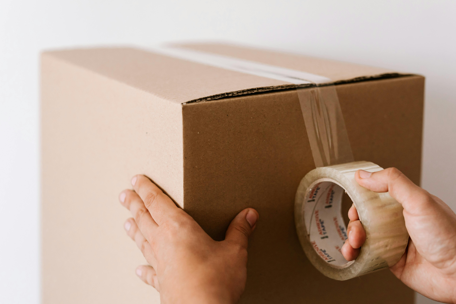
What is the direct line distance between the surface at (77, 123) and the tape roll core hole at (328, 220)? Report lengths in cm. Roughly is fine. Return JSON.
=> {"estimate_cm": 27}
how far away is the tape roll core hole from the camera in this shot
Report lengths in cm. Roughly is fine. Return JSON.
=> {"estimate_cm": 55}
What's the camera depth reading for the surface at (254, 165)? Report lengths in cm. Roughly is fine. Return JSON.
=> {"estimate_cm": 51}
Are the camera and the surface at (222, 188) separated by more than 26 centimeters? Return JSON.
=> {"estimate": true}
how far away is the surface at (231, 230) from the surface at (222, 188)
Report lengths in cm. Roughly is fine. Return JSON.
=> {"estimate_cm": 3}
